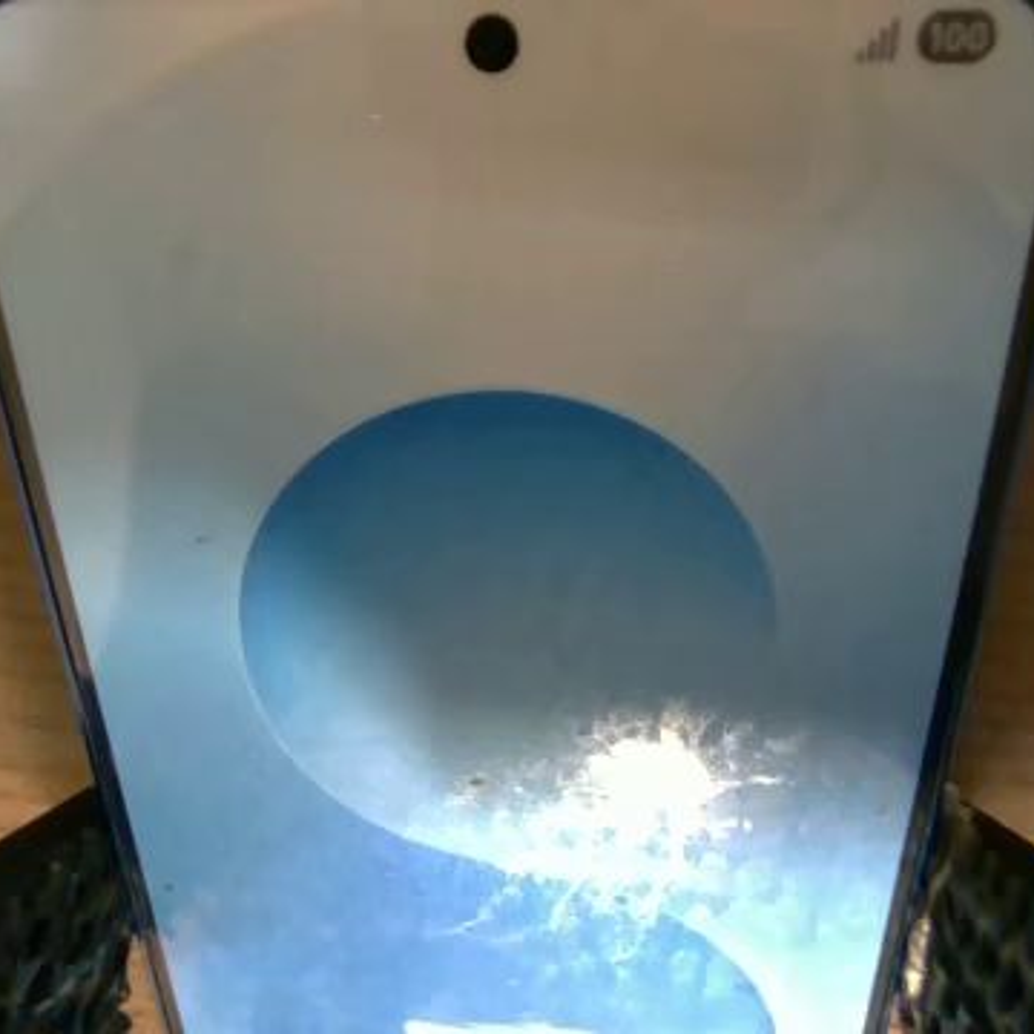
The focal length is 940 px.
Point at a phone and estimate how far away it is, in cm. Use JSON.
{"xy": [512, 303], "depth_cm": 6.3}
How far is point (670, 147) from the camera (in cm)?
5.9
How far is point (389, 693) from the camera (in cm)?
7.6
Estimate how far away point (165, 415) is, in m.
0.067
